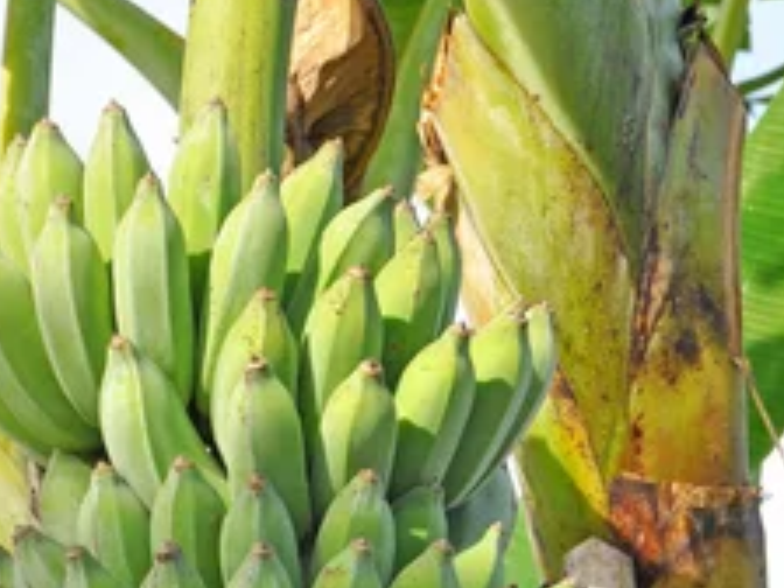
**Question:** Can you tell how far the green banana at 243,267 is from the camera?
**Answer:** Its depth is about 1.76 metres.

**Question:** Work out how far pixel 229,579 is from the camera's viewpoint.
**Answer:** Approximately 1.71 metres.

**Question:** Please tell me the depth of pixel 257,418 as seen from the camera.
**Answer:** Roughly 1.71 metres from the viewpoint.

